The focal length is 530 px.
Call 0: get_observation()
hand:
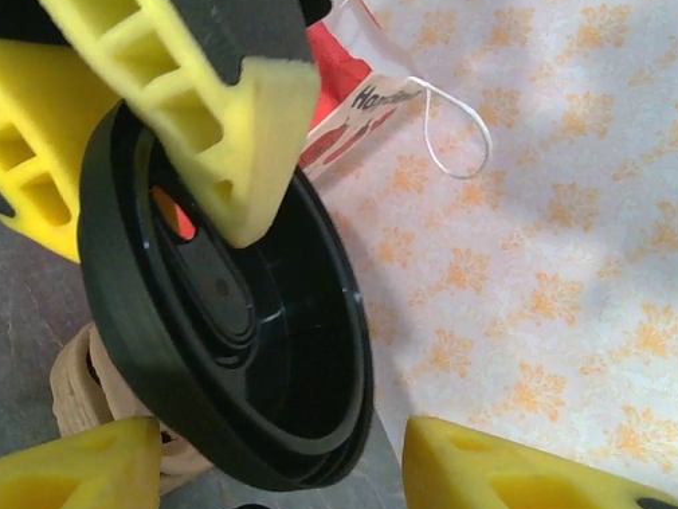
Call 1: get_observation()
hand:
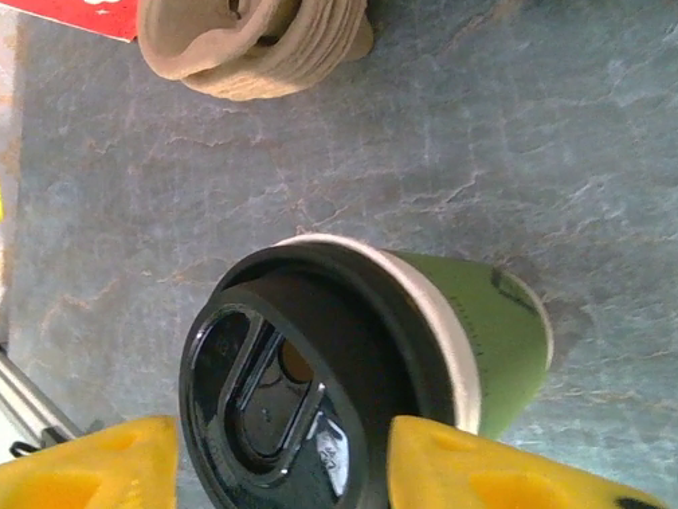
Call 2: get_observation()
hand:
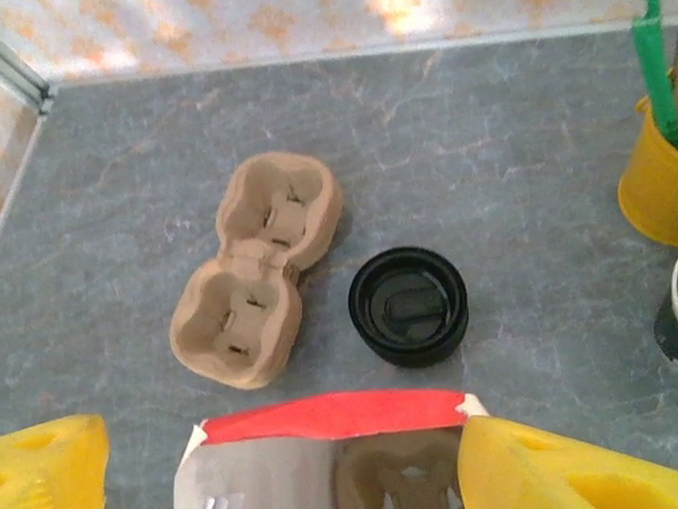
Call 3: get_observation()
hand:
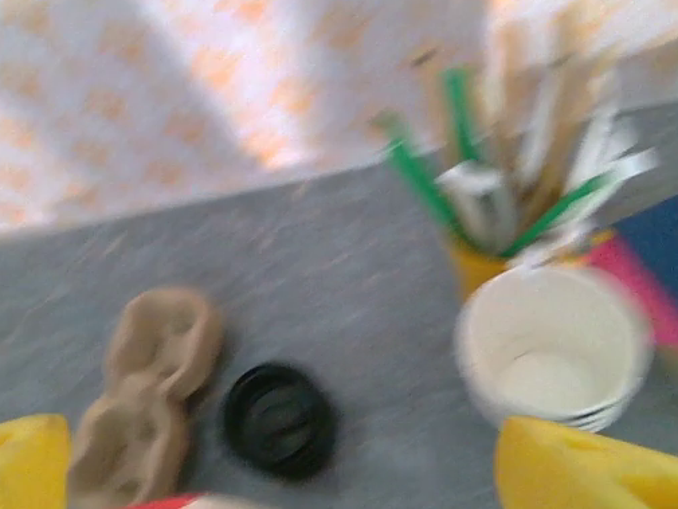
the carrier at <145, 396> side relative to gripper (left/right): Left
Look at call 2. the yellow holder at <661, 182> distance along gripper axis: 27.7 centimeters
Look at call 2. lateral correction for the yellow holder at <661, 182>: Right
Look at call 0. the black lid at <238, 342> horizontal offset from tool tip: Left 1.1 centimeters
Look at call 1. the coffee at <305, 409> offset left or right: Right 0.5 centimeters
